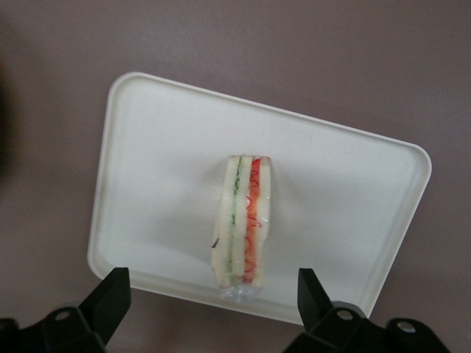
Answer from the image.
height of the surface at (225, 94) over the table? It's 0.0 cm up.
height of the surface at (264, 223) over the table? Its height is 7.2 cm.
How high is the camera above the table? It's 33.6 cm up.
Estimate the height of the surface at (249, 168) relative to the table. It's 2.8 cm up.
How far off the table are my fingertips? The drop is 19.0 cm.
